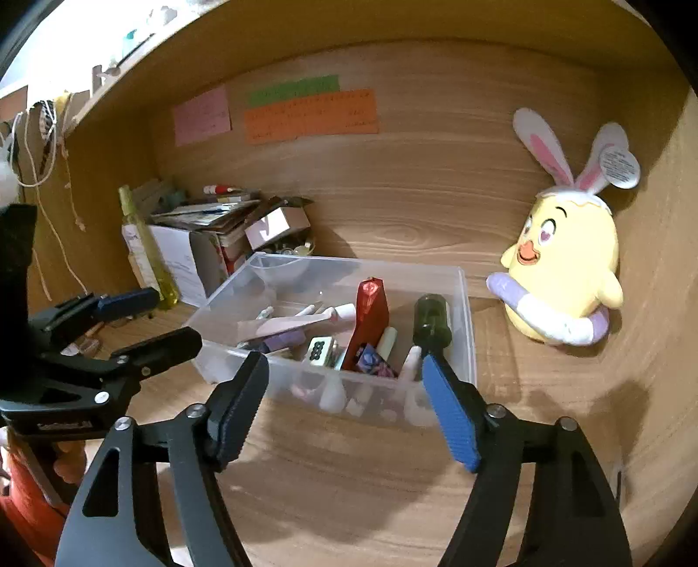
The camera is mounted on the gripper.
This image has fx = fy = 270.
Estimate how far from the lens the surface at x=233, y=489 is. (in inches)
6.6in.

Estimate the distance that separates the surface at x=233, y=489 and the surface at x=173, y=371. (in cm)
17.8cm.

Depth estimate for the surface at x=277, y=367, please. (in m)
0.197m.

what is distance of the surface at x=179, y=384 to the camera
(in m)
0.263m.

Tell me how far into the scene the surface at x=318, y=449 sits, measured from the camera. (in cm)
20.2cm.

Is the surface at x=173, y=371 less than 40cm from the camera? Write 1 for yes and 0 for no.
1

